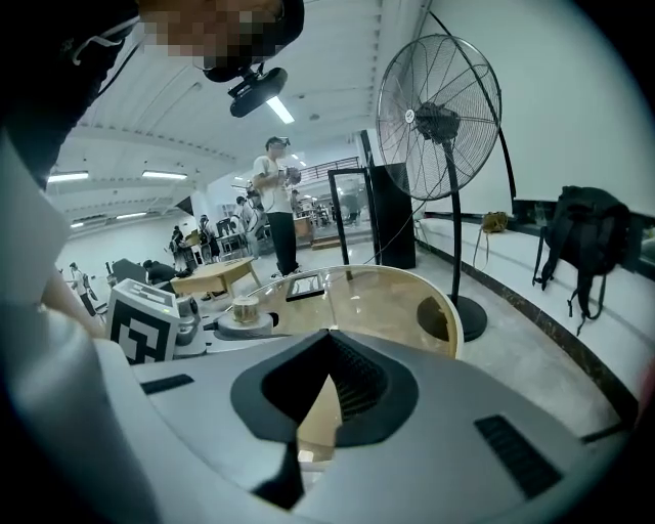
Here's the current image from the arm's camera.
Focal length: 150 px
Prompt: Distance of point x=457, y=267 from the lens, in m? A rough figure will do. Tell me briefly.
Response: The camera sees point x=457, y=267 at a depth of 0.7 m.

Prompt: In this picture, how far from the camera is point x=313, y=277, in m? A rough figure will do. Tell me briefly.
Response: The camera sees point x=313, y=277 at a depth of 0.5 m.

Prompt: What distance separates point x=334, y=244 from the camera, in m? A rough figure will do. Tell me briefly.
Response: The distance between the lens and point x=334, y=244 is 3.5 m.

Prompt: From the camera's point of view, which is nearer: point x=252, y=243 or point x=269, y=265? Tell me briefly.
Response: Comparing how far point x=252, y=243 and point x=269, y=265 are from the camera, the nearer is point x=269, y=265.

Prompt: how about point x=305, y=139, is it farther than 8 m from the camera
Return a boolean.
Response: false

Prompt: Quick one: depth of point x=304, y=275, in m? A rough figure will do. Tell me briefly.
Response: Point x=304, y=275 sits 0.6 m from the camera.

